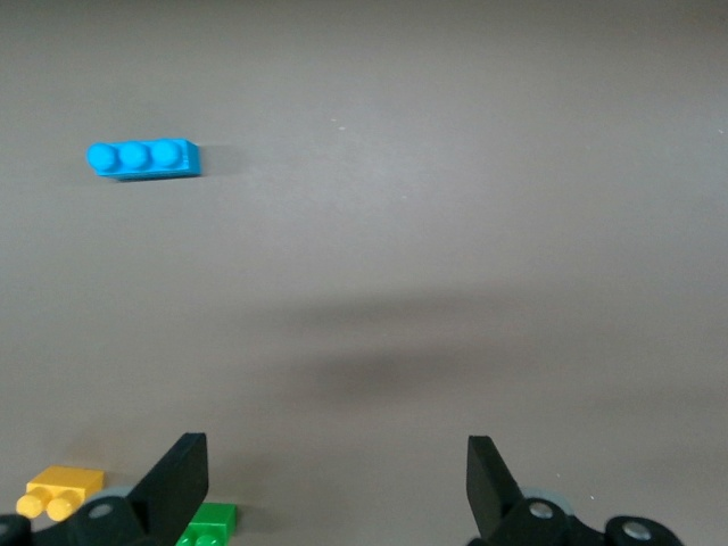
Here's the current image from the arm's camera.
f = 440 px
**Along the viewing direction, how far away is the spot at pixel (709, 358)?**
Maybe 0.519 m.

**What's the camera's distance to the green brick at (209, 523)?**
It's roughly 0.497 m from the lens.

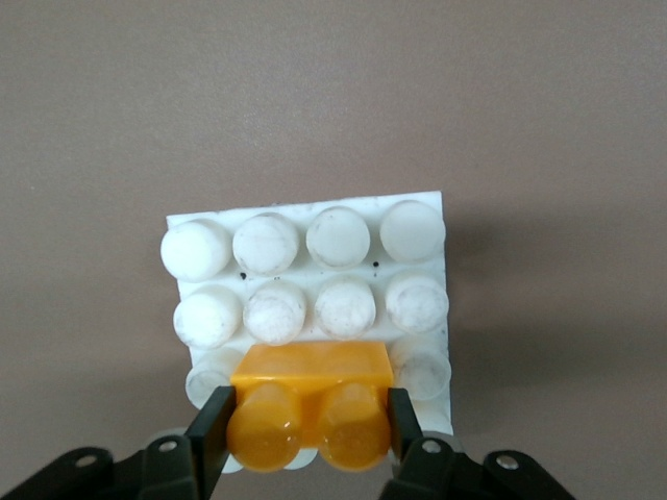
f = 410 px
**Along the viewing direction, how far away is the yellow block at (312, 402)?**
Maybe 0.154 m.

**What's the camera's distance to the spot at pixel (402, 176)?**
It's roughly 0.187 m from the lens.

